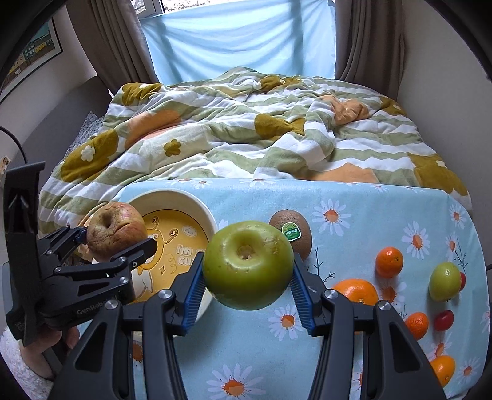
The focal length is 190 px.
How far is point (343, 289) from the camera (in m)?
0.149
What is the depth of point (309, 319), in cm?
6.6
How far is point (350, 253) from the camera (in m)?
0.198
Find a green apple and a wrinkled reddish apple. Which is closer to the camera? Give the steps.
Green apple: at (248, 258), depth ≈ 8.8 cm
Wrinkled reddish apple: at (117, 227), depth ≈ 14.2 cm
Comparison: 8.8 < 14.2
Closer to the camera: green apple
